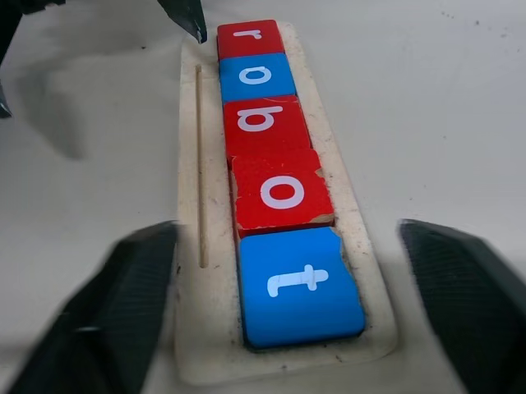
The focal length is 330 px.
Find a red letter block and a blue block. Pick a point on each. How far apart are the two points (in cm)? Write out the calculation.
Red letter block: pixel (282, 194), depth ≈ 10.4 cm
Blue block: pixel (311, 305), depth ≈ 8.4 cm
Difference across the image ≈ 3.0 cm
Depth difference = 10.4 - 8.4 = 2.0 cm
Distance = √(difference across the image² + depth difference²) = √(3.0² + 2.0²) = 3.6 cm
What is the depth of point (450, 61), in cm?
15.9
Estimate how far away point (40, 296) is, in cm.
10.0
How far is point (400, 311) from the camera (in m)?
0.09
